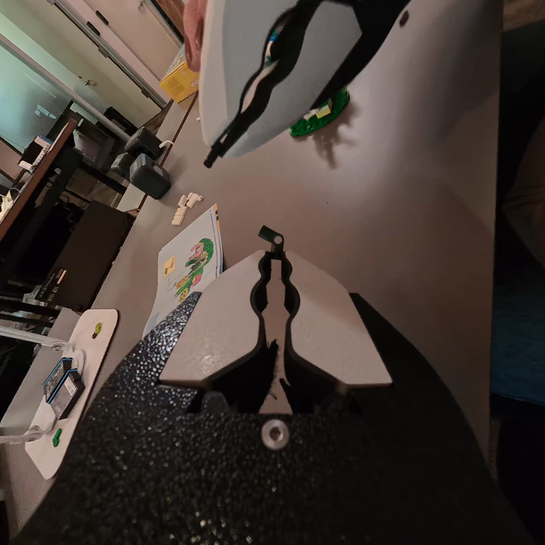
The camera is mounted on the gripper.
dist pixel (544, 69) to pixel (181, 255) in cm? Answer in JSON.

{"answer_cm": 50.2}

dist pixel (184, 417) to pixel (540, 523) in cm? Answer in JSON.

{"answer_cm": 17.6}

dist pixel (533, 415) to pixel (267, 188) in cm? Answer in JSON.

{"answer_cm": 28.3}

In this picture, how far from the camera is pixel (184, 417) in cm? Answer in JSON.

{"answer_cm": 5.4}

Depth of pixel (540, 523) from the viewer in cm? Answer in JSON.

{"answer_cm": 11.0}

